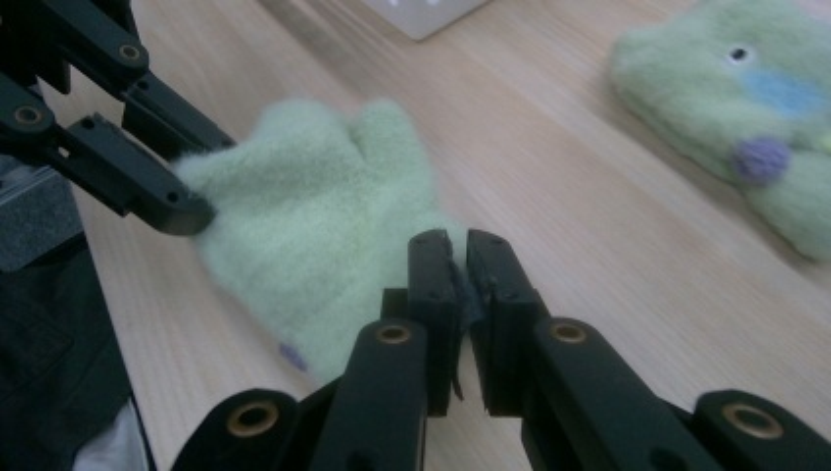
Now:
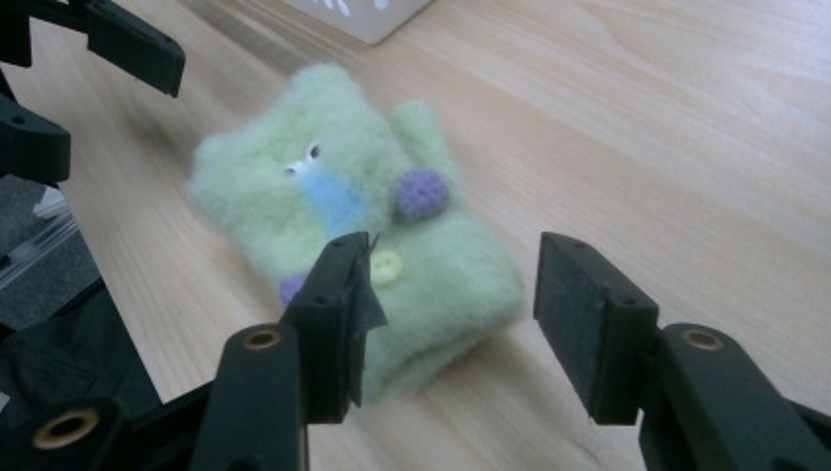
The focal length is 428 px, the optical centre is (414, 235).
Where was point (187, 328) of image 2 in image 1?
[176, 328]
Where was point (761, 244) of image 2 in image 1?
[816, 347]
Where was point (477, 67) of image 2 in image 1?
[526, 87]
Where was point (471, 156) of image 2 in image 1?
[507, 187]
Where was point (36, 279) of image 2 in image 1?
[26, 208]
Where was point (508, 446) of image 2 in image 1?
out of view
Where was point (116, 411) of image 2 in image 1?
on the gripper
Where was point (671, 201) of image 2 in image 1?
[720, 279]
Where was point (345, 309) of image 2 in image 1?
on the gripper
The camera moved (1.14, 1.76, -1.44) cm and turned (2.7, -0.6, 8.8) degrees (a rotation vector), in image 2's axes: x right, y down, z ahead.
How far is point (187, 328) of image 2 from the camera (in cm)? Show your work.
In image 1: (176, 328)
Lens distortion: small
With the camera's turn undone = (176, 328) rotated by (-2.7, 0.6, -8.8) degrees = (197, 384)
Disparity in y = 384 - 328 = 56 px
Pixels from centre = 384 - 235 = 149 px
Depth = (focal length · move down - pixels from centre · move ahead) / disparity = (428 · 1.76 - 149 · (-1.44)) / 56 = (753.28 - (-214.56)) / 56 = 967.84 / 56 = 17.3 cm
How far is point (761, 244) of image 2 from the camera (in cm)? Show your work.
In image 1: (816, 347)
Lens distortion: small
With the camera's turn undone = (816, 347) rotated by (-2.7, 0.6, -8.8) degrees = (843, 305)
Disparity in x = 843 - 761 = 82 px
Pixels from centre = 843 - 414 = 429 px
Depth = (focal length · move right - pixels from centre · move ahead) / disparity = (428 · 1.14 - 429 · (-1.44)) / 82 = (487.92 - (-617.76)) / 82 = 1105.68 / 82 = 13.5 cm
